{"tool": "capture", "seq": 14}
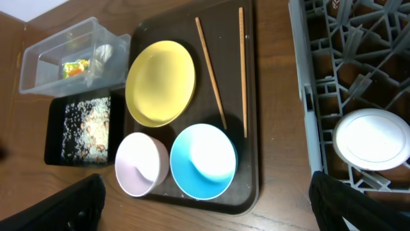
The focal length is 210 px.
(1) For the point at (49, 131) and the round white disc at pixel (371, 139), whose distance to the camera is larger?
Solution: The point at (49, 131).
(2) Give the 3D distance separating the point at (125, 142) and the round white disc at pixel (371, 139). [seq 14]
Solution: 39 cm.
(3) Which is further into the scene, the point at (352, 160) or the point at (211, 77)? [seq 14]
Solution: The point at (211, 77).
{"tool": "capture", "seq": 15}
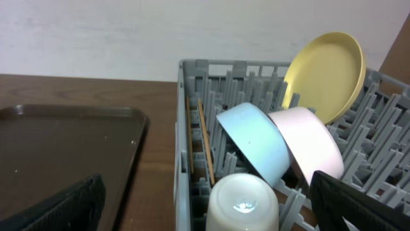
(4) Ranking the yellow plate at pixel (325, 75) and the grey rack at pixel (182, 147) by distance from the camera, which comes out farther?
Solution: The yellow plate.
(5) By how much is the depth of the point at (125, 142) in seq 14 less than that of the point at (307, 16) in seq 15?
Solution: 10 cm.
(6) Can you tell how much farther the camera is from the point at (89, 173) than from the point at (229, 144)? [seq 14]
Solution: 21 cm.
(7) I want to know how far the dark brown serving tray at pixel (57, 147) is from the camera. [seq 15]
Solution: 34 cm.
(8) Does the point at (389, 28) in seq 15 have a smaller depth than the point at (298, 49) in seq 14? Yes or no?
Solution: No.
